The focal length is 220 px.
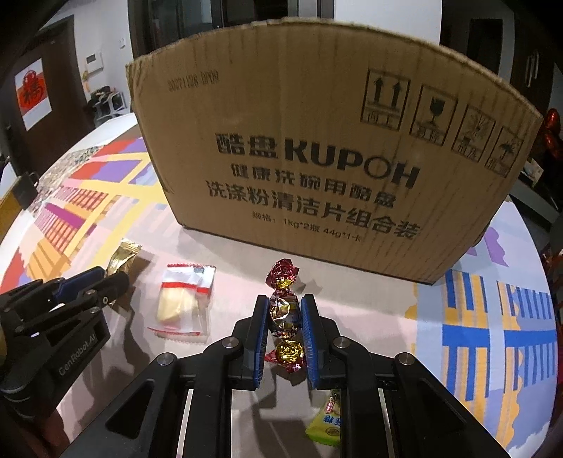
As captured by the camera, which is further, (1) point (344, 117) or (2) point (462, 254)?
(2) point (462, 254)

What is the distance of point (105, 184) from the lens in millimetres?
257

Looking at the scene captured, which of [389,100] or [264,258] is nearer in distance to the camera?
[389,100]

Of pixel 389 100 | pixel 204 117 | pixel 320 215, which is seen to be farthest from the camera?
pixel 320 215

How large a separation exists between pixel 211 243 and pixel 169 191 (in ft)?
0.185

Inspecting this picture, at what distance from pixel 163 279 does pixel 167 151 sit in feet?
0.309

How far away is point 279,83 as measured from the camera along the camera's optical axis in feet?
0.233

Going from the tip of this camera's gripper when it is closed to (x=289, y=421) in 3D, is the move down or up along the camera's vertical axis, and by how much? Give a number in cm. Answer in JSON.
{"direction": "down", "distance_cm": 6.8}

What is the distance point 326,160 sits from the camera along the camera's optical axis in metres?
0.094

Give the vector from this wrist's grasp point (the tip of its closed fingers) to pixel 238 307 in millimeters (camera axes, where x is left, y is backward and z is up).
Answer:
(33, -13, -8)

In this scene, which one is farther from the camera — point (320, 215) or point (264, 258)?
point (264, 258)

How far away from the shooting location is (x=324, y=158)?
0.309 ft

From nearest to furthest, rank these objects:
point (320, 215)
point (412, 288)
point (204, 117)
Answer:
point (204, 117)
point (320, 215)
point (412, 288)

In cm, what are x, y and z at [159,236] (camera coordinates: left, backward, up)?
(11.9, -18.3, 0.6)

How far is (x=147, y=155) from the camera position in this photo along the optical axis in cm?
29.8

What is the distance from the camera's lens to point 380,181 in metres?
0.094

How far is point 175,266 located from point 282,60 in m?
0.161

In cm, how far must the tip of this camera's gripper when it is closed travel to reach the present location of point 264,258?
4.9

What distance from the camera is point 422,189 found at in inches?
3.44

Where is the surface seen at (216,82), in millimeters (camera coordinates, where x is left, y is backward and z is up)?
(31, -75, 72)

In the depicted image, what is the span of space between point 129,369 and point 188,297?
0.253 ft

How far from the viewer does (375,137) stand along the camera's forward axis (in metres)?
0.078

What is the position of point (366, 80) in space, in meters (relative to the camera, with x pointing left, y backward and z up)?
(-0.030, -0.060, 0.061)

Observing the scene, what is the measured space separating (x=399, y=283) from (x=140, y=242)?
23.4 cm

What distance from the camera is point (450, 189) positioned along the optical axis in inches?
3.16

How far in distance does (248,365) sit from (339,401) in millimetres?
65

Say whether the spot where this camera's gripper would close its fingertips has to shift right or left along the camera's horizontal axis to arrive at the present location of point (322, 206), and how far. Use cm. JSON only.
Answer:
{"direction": "right", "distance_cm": 2.0}
